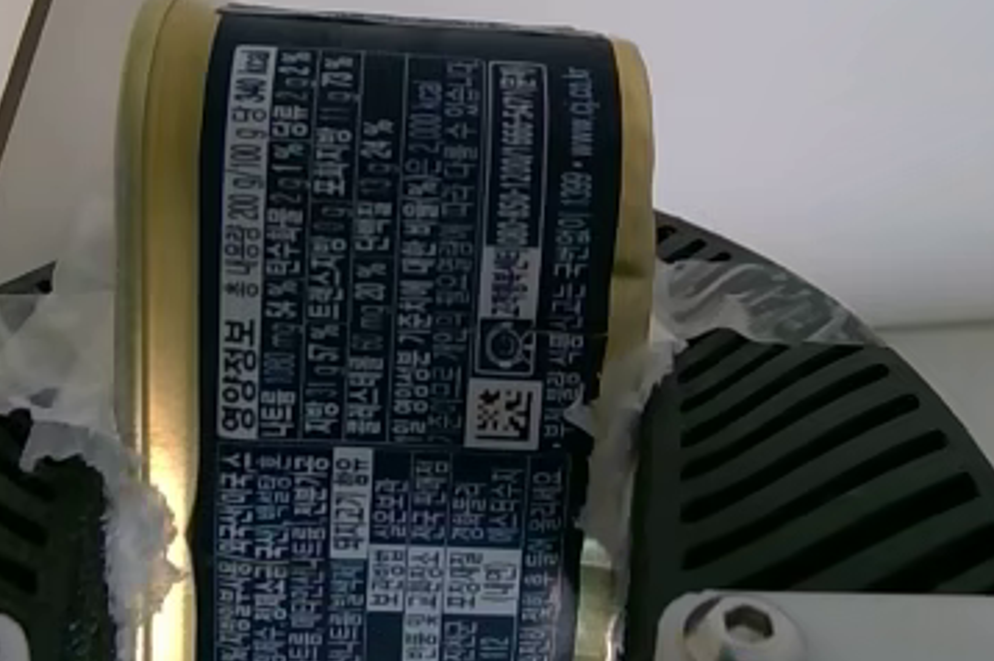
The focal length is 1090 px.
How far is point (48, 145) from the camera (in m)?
0.946
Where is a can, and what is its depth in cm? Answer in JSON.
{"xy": [412, 429], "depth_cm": 10.1}
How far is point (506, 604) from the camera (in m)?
0.104
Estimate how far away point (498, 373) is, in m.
0.100
